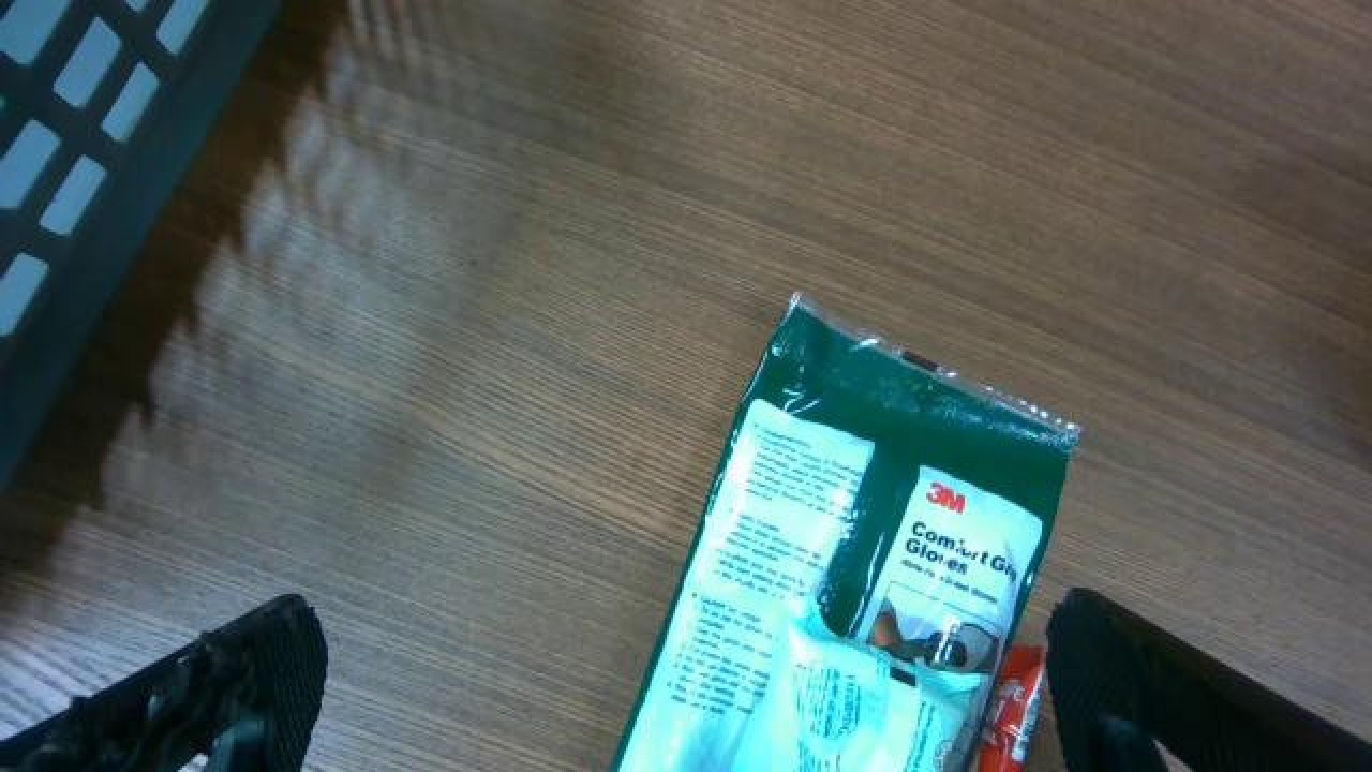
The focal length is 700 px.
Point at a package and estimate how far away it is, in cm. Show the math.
Position in the image: (884, 502)
Edge pixels: (700, 529), (1010, 637)
Size in pixels = sqrt((1010 - 700)**2 + (637 - 529)**2) = 328 px
Real size ~ 12.7 cm
Depth = focal length * real size / size in pixels = 700 * 12.7 / 328 = 27.1 cm
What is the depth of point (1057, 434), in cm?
29.1
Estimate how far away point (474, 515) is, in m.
0.27
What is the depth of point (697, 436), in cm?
28.3
